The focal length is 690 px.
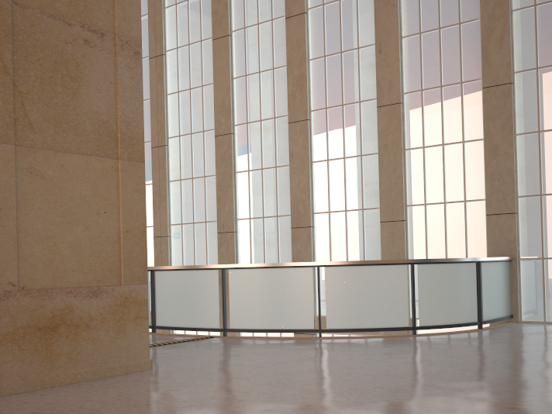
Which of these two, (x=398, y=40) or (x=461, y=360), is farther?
(x=398, y=40)

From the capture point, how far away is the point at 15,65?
9.97 meters

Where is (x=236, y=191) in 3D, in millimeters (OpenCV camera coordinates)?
(-1396, -527, 24517)

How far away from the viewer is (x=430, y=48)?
20.4 m

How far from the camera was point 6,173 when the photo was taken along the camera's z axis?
9.66 m

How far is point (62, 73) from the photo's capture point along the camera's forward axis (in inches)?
418

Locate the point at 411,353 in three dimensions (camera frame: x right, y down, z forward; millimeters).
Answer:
(2513, 2727, 12599)

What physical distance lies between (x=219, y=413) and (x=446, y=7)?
15.8 m

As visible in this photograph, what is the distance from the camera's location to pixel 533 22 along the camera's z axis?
18701 mm

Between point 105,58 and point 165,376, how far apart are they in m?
5.22

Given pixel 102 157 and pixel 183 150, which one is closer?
pixel 102 157

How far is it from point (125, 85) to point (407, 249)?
11.4m

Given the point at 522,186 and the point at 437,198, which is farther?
the point at 437,198

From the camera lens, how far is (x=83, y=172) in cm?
1076

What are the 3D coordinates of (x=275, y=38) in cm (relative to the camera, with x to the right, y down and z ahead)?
(-2, -571, 2384)

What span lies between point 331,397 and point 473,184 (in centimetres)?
1216

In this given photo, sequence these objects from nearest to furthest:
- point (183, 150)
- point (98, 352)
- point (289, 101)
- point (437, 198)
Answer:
point (98, 352)
point (437, 198)
point (289, 101)
point (183, 150)

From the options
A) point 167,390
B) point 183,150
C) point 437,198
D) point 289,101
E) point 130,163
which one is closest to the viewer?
point 167,390

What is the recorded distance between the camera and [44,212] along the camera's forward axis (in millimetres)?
10132

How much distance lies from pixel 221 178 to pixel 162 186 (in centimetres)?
302

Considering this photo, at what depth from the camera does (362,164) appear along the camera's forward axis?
2151 centimetres

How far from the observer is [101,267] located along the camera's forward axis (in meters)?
10.9

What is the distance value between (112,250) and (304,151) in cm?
1242
